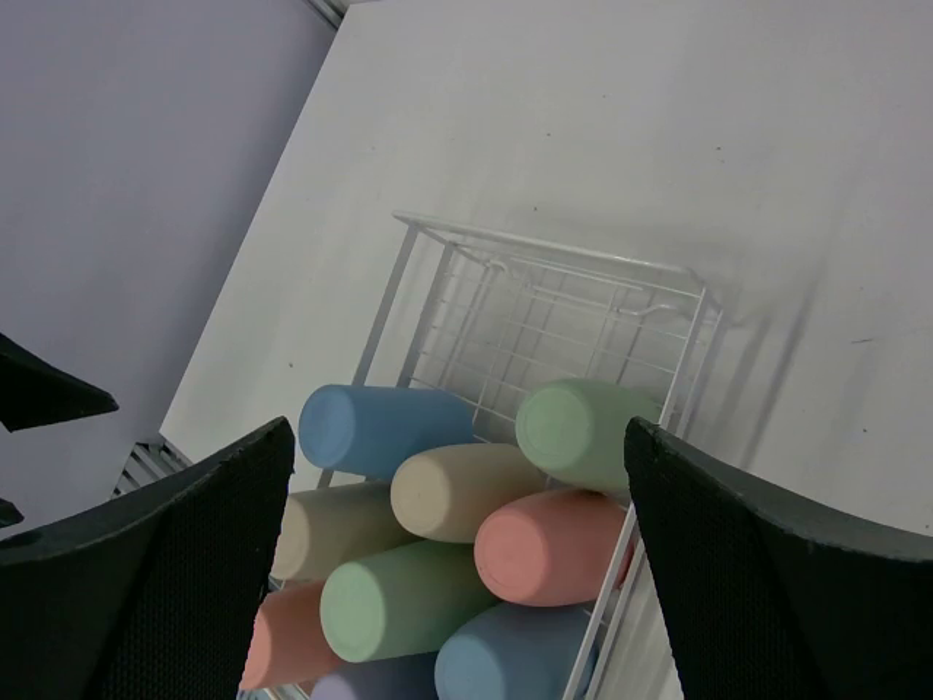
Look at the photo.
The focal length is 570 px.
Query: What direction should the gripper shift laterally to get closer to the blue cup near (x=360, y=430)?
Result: Left
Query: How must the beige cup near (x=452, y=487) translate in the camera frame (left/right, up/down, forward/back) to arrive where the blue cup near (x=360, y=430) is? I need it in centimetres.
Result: Left 6.5 cm, then up 3.3 cm, then forward 3.1 cm
